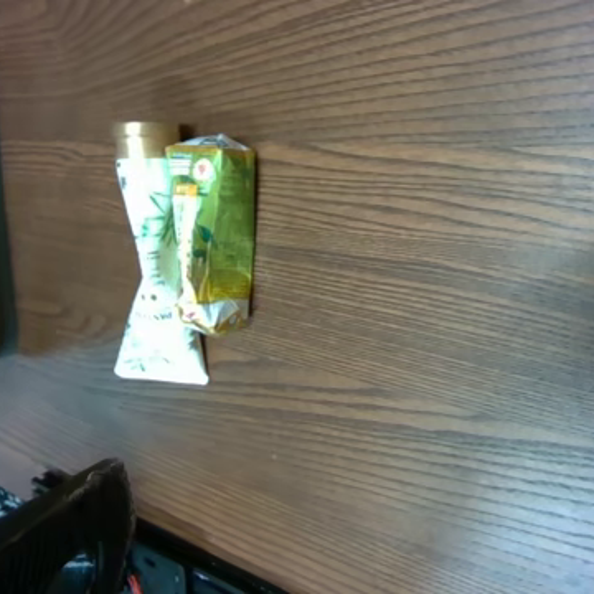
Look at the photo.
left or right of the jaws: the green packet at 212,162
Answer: left
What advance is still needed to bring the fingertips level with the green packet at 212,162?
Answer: approximately 28.9 cm
